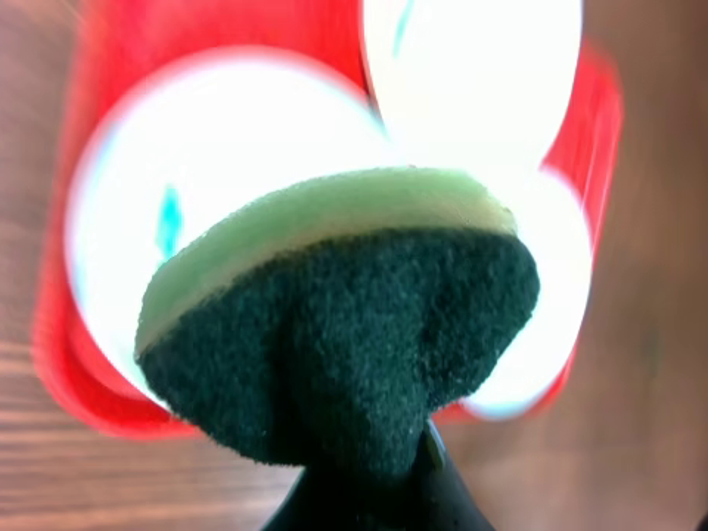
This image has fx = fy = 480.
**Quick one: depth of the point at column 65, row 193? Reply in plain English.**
From where the picture was taken, the point at column 65, row 193 is about 8.4 inches away.

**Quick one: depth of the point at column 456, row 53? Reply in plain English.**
From where the picture was taken, the point at column 456, row 53 is about 12.4 inches away.

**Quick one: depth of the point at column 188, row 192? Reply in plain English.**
From where the picture was taken, the point at column 188, row 192 is about 9.4 inches away.

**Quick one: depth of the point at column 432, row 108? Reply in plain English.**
From where the picture was taken, the point at column 432, row 108 is about 12.3 inches away.

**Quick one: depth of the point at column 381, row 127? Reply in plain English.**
From where the picture was taken, the point at column 381, row 127 is about 11.1 inches away.

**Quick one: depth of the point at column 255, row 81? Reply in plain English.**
From where the picture was taken, the point at column 255, row 81 is about 9.8 inches away.

